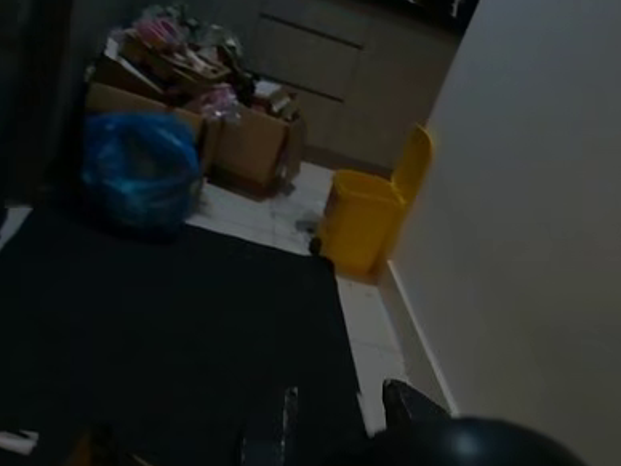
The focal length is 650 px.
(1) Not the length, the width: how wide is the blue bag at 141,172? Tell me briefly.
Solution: roughly 0.30 meters
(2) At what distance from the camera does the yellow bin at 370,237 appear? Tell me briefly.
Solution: Depth: 1.86 meters.
